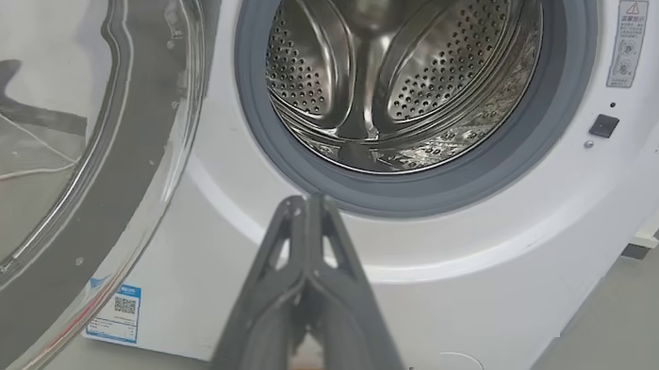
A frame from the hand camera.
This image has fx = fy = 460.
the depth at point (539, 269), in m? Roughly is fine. 0.55 m
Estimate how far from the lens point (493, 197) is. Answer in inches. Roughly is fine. 20 in
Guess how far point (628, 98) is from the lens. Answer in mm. 460 mm
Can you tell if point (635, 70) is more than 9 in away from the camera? Yes
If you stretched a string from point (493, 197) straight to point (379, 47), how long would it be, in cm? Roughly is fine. 40 cm
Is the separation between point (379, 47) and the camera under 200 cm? Yes
